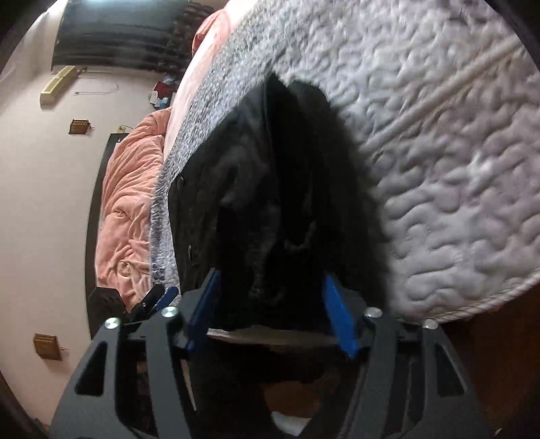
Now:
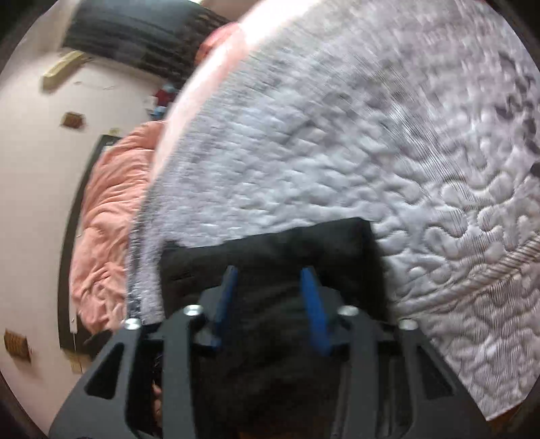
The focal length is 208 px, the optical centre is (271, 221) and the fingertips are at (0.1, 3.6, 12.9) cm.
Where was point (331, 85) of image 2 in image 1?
[291, 26]
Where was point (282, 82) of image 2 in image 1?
[259, 37]
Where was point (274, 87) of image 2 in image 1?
[254, 43]
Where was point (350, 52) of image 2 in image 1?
[304, 2]
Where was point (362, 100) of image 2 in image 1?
[312, 26]
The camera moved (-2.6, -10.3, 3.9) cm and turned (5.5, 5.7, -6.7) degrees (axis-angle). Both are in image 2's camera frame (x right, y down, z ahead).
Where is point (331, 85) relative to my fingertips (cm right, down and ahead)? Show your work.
In image 1: (291, 26)
Lens distortion: too large to triangulate
Estimated depth ≈ 17.8 cm
Right of the camera ≈ 6.4 cm
Down from the camera ≈ -14.4 cm
Offset = (right, down, depth) - fingertips = (6.4, -14.4, 17.8) - (0.1, 3.6, 12.9) = (6.3, -18.0, 4.9) cm
Would closing now pinch that exact spot? no
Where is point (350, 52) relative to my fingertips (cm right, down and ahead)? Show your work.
In image 1: (304, 2)
Lens distortion: too large to triangulate
Estimated depth ≈ 16.5 cm
Right of the camera ≈ 9.1 cm
Down from the camera ≈ -19.3 cm
Offset = (right, down, depth) - fingertips = (9.1, -19.3, 16.5) - (0.1, 3.6, 12.9) = (9.0, -22.9, 3.6) cm
Would closing now pinch that exact spot? no
